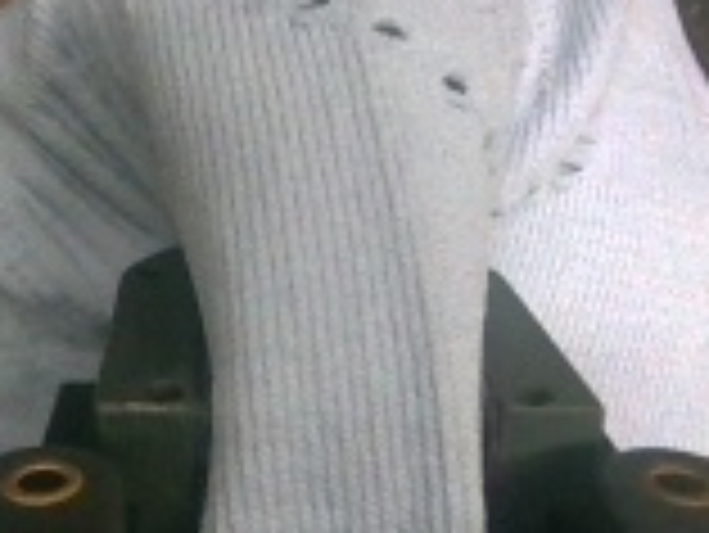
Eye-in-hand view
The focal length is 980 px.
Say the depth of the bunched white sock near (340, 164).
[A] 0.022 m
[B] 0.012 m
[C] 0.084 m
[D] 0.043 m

C

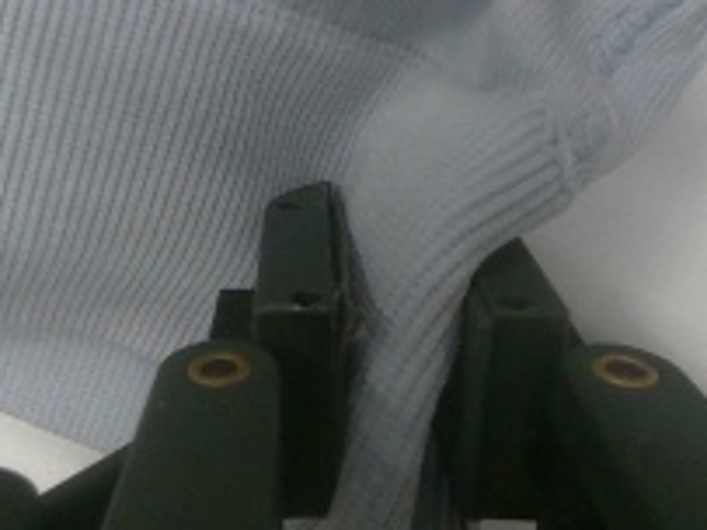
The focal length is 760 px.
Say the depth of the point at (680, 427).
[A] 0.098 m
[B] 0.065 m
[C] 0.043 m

B

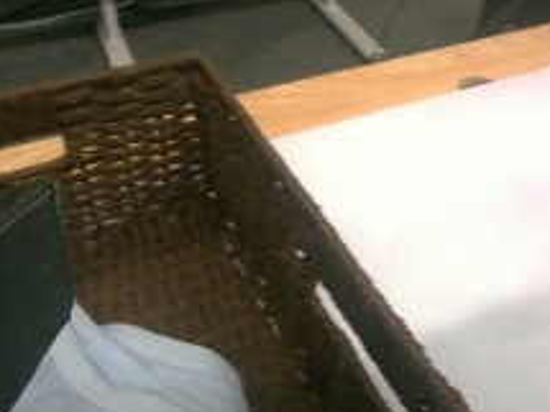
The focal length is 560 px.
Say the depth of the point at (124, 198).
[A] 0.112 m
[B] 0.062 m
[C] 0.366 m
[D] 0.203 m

C

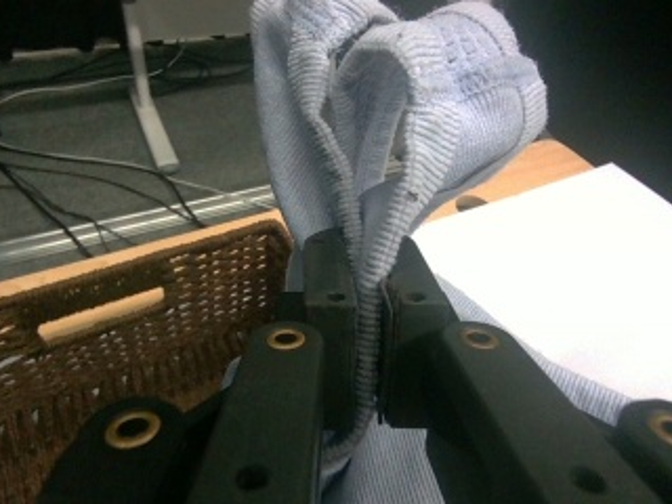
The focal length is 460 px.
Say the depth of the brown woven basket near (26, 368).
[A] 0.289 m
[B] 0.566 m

A

